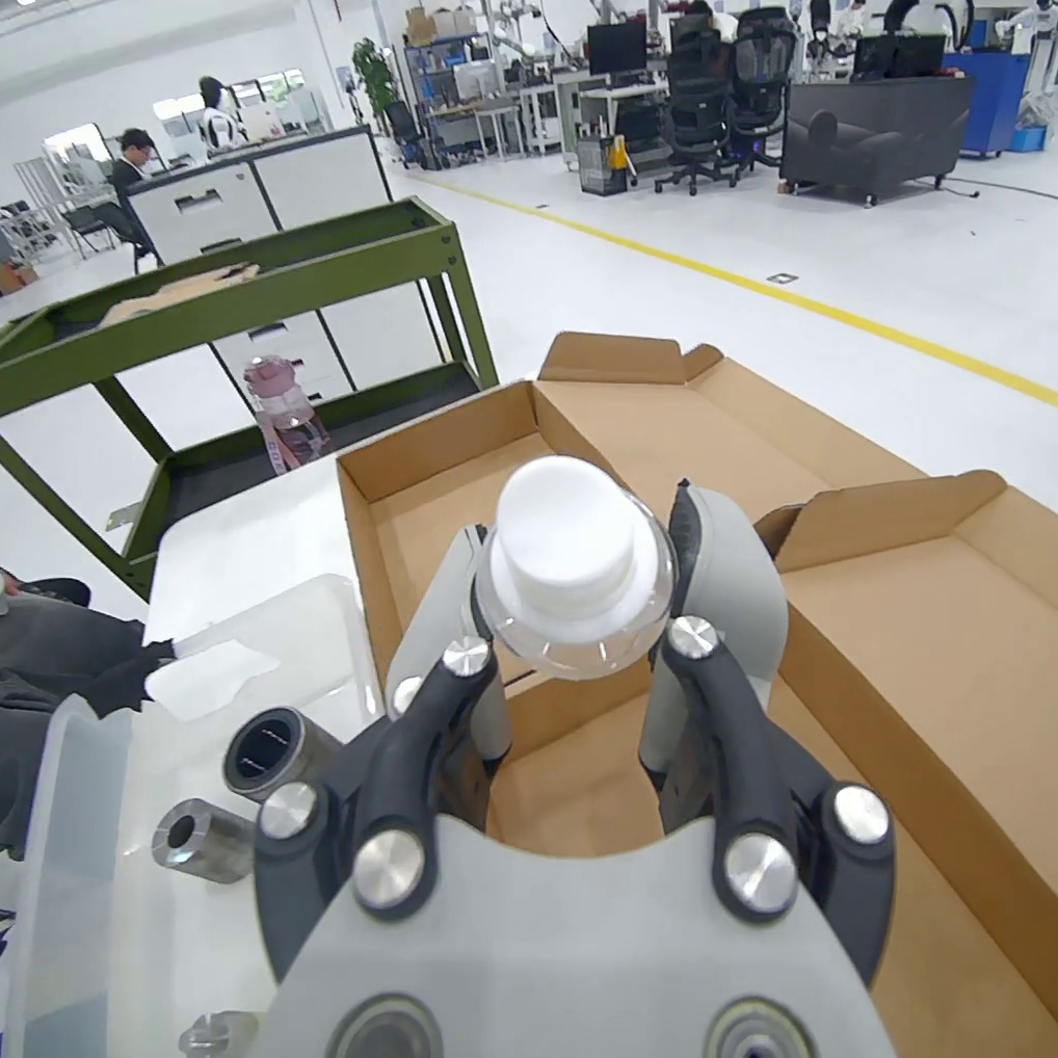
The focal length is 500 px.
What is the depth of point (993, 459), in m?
1.258
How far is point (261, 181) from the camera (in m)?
1.535
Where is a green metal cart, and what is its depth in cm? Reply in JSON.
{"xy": [208, 313], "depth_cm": 60.2}
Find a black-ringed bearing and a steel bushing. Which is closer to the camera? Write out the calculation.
Black-ringed bearing: pixel (265, 752), depth: about 30.0 cm
Steel bushing: pixel (194, 840), depth: about 26.9 cm
Compare the depths: 26.9 < 30.0
Closer to the camera: steel bushing
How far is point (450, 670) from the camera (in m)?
0.086
